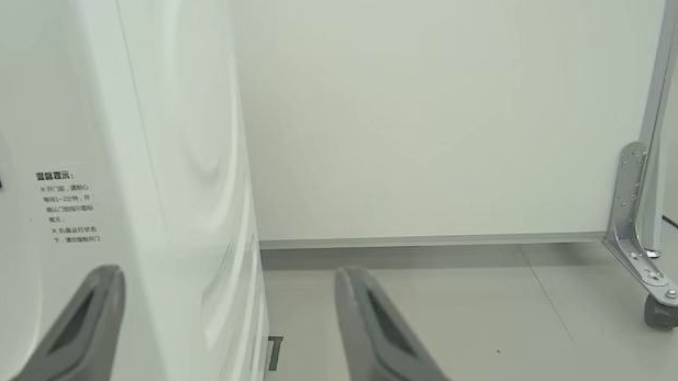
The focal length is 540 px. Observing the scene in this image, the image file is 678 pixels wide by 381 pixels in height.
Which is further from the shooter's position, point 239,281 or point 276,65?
point 276,65

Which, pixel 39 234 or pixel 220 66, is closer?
pixel 39 234

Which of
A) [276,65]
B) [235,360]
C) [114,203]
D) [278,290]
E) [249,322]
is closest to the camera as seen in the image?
[114,203]

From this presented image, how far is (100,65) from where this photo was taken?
26.4 cm

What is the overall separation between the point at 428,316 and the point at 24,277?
72.7cm

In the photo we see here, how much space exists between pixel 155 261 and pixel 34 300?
85 millimetres

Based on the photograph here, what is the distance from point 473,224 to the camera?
100.8 cm

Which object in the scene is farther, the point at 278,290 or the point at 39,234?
the point at 278,290

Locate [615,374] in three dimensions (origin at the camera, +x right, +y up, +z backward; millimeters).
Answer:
(373, -255, -809)

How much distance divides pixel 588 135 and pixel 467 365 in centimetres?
40.8

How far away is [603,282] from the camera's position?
3.339 feet

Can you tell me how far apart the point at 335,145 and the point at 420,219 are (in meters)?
0.201

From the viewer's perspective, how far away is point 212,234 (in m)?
0.483

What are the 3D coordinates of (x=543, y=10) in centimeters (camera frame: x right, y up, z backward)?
(27.5, 24.9, -88.7)

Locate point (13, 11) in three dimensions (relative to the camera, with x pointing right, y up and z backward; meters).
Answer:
(-0.156, 0.089, -0.246)

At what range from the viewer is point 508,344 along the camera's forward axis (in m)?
0.869

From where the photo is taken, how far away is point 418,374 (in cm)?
8.5

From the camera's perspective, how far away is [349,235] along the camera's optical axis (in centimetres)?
100.5

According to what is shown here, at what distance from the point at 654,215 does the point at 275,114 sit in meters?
0.647

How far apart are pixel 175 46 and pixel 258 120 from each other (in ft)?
1.684

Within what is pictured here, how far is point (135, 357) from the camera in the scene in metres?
0.322

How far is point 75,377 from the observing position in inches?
2.81

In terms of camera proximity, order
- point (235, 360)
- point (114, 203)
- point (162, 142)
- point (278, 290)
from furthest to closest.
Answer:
point (278, 290) > point (235, 360) > point (162, 142) > point (114, 203)
